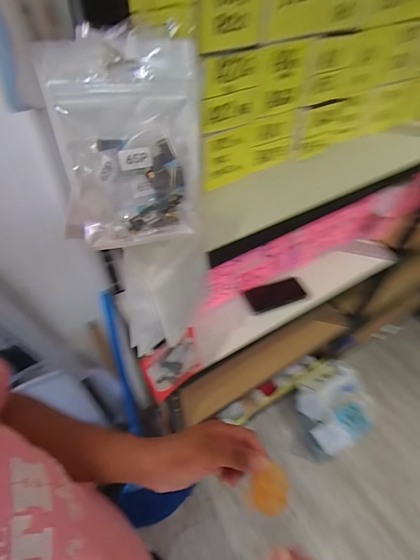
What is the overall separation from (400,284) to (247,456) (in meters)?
1.205

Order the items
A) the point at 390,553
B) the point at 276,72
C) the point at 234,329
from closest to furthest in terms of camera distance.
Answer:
the point at 276,72, the point at 234,329, the point at 390,553

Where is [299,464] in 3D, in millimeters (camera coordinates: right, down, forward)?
(371, 769, 1326)

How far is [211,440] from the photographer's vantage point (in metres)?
0.371

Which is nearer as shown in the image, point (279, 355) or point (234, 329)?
point (234, 329)

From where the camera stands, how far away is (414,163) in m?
0.589

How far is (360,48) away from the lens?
0.508 metres

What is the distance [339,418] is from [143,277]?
46.77 inches

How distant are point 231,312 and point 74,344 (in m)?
0.582

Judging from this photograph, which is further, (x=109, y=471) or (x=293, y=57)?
(x=293, y=57)

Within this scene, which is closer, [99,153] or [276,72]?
[99,153]

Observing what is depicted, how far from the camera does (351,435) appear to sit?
120.0cm

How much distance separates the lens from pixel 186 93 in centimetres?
23.2

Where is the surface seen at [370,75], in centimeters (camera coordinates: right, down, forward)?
(28.2, -36.0, 55.9)

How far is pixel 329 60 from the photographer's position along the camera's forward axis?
0.489 metres

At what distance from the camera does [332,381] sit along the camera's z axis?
1289mm

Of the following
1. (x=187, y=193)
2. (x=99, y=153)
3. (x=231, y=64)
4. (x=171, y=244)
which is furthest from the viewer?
(x=231, y=64)

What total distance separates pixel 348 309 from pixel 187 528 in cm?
102.5

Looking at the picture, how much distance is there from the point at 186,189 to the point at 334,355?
140.5 centimetres

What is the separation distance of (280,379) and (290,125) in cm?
107.1

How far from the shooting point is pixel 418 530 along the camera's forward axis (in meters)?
1.247

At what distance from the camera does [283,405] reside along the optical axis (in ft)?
4.730

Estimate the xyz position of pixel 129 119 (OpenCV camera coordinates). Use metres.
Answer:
(-0.059, -0.118, 0.233)
